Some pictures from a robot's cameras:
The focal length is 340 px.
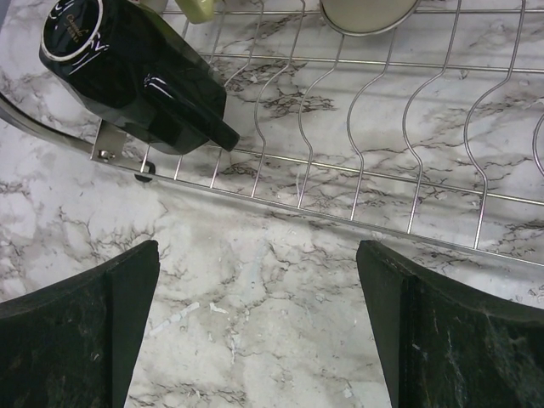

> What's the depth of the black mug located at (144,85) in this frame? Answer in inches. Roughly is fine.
8 inches from the camera.
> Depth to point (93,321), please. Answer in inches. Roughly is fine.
Maybe 4 inches.
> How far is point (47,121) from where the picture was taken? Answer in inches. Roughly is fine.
Estimated at 17 inches.
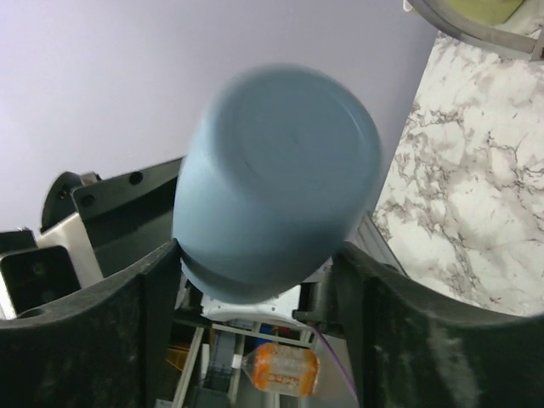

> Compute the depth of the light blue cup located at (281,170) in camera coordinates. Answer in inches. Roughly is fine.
The camera is 4 inches from the light blue cup located at (281,170).
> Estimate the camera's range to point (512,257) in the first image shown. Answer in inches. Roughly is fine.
About 9 inches.
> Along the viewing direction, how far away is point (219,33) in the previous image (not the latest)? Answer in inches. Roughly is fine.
It's roughly 14 inches from the lens.
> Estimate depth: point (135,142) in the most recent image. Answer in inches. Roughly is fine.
Close to 27 inches.
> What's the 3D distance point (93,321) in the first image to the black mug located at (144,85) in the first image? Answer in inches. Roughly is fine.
Somewhere around 6 inches.
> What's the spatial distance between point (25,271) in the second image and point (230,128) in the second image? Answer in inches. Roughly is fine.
~7 inches
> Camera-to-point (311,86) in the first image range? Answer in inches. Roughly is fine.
12 inches, roughly.
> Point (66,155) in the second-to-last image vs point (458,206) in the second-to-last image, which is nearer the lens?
Should be point (458,206) in the second-to-last image.
